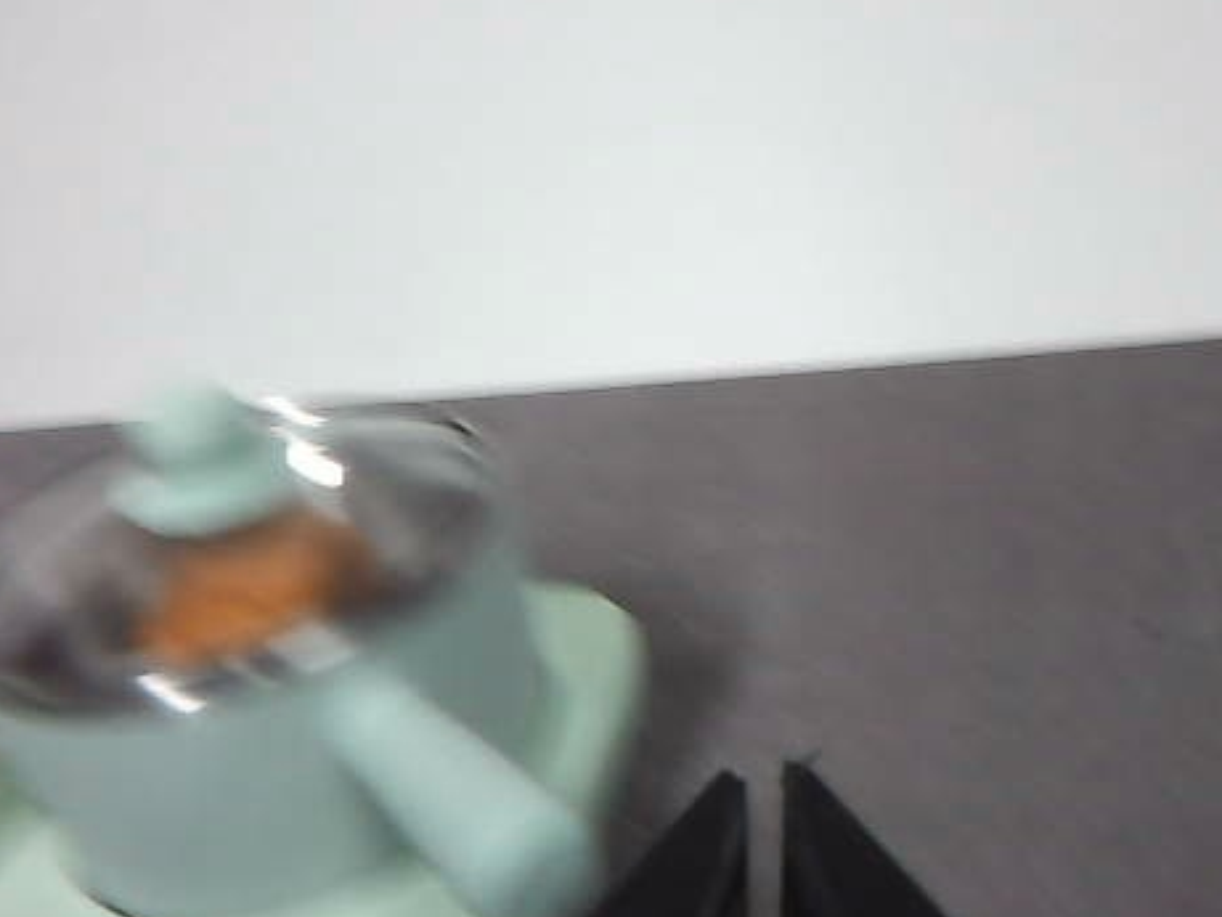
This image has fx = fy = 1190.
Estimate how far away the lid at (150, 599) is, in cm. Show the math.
Physical size: about 14.6 cm
Endpoints: (9, 701), (405, 416)
Apparent size = sqrt((405 - 9)^2 + (701 - 416)^2) = 488 px
Depth = focal length * physical size / apparent size = 1190 * 14.6 / 488 = 35.6 cm
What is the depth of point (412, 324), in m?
0.784
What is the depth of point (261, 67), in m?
0.713
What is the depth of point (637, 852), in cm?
41.4
